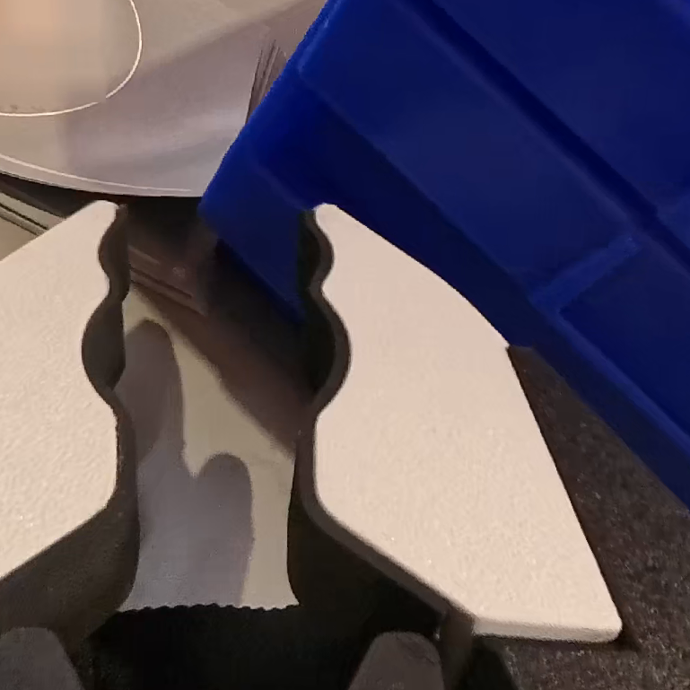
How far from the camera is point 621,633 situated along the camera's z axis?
2.81 inches

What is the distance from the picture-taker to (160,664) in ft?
0.494

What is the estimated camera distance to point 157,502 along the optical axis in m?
0.165

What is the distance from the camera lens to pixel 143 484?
0.164m

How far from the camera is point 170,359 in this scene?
18.2 cm

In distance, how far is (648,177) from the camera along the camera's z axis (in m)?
0.124

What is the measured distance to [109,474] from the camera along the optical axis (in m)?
0.074
